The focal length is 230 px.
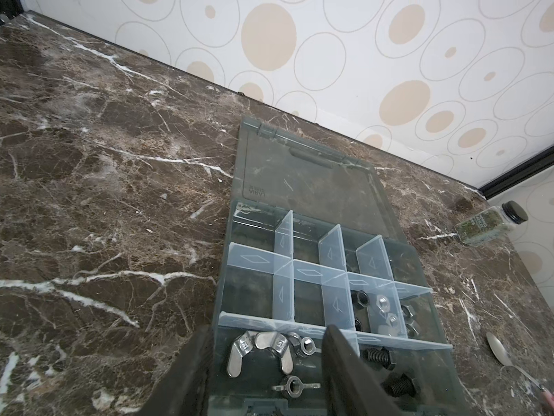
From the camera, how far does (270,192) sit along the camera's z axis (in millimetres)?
379

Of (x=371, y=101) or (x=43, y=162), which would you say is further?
(x=371, y=101)

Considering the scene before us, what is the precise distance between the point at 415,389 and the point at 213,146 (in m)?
0.412

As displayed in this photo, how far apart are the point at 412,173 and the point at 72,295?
682mm

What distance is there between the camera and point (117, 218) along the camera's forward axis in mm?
266

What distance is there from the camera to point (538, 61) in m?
0.483

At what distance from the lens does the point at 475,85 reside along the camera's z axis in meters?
0.519

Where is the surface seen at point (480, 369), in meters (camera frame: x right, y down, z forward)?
(0.313, 0.231, 0.373)

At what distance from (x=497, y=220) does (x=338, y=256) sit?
391 mm

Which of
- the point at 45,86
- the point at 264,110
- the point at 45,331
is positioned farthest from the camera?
the point at 264,110

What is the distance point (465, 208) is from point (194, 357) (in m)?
0.742

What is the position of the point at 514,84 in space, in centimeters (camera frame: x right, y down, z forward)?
(50.4, -24.6, 51.7)

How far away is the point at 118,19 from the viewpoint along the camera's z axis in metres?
0.412

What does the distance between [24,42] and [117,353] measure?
448 mm

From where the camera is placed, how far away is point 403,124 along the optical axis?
0.591m

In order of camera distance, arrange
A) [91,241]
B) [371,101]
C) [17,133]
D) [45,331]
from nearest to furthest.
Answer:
1. [45,331]
2. [91,241]
3. [17,133]
4. [371,101]

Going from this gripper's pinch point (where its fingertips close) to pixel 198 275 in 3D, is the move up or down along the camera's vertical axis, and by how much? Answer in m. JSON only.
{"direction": "down", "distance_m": 0.023}

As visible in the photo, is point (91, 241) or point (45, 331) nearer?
point (45, 331)

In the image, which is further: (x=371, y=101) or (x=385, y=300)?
(x=371, y=101)

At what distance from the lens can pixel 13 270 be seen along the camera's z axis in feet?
0.678

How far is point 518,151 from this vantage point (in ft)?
2.133

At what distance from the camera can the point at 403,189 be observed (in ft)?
1.794

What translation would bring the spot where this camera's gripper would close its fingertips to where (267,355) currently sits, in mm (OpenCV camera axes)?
(-6, 101, 163)

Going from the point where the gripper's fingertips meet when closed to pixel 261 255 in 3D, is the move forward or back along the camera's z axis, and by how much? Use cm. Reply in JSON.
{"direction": "forward", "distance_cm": 16.8}

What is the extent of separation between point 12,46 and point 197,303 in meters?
0.443

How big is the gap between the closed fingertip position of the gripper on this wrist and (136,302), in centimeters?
20.1

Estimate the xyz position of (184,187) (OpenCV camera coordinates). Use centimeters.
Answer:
(-13.0, -2.7, 32.3)
